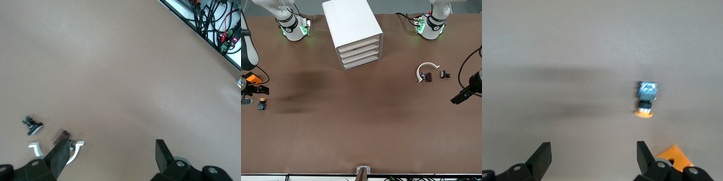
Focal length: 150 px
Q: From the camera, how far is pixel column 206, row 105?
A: 57 cm.
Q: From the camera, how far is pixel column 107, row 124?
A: 56 cm.
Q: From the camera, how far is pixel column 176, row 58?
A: 53 cm.
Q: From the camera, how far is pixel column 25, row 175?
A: 10 cm.
